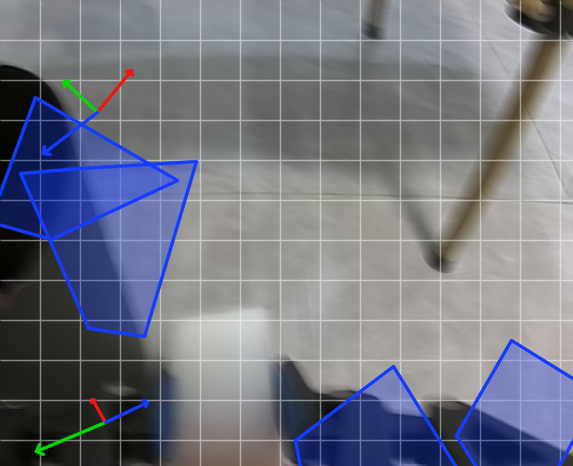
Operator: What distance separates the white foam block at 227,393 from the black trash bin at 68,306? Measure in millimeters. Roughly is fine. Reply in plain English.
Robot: Close to 128 millimetres.
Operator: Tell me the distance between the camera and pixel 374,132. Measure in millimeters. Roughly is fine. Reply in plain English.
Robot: Roughly 634 millimetres from the viewpoint.
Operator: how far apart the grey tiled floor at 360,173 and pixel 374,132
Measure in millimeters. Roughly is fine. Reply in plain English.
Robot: About 78 millimetres.
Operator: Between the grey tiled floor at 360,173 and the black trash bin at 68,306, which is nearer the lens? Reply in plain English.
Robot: The black trash bin is in front.
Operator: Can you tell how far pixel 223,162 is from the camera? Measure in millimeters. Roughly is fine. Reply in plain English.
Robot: That's 582 millimetres.
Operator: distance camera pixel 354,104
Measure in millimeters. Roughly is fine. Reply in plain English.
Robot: Around 663 millimetres.
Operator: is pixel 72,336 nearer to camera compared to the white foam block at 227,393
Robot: no
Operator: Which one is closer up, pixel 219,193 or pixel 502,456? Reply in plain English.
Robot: Pixel 502,456, it seems.
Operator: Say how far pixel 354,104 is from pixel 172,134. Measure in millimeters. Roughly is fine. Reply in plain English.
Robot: Estimated: 249 millimetres.
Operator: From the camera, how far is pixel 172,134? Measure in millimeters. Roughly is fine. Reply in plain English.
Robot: 603 millimetres or so.
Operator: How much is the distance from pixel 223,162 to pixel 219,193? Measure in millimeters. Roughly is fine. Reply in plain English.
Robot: 46 millimetres
